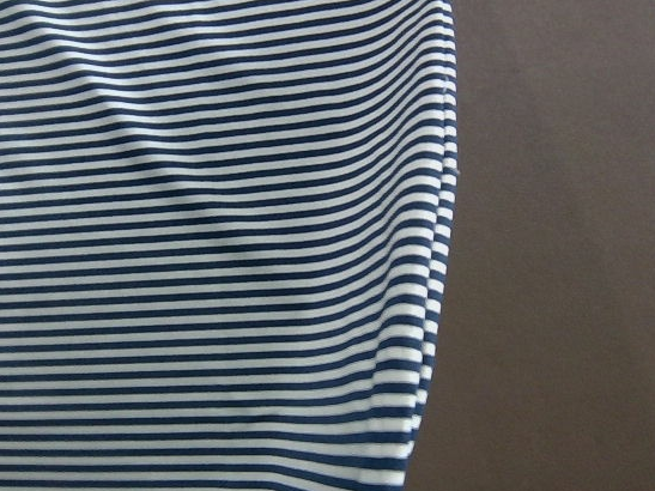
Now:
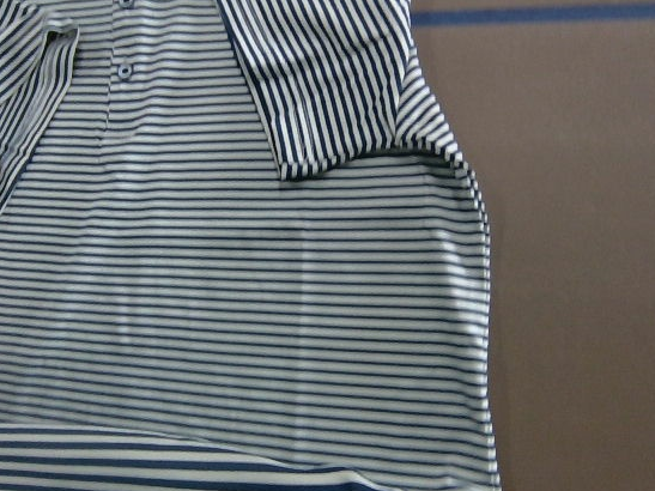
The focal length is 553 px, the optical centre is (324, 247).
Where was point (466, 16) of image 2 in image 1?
out of view
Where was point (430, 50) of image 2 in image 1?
out of view
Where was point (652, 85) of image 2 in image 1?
out of view
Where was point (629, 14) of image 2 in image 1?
out of view
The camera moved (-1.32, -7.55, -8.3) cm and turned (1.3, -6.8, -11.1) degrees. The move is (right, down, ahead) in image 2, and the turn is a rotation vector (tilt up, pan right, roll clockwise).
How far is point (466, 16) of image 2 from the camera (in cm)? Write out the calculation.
Match in image 1: out of view, so can't triangulate
Depth by eye ≈ 33.9 cm
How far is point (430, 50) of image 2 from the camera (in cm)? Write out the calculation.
Match in image 1: out of view, so can't triangulate
Depth by eye ≈ 34.2 cm
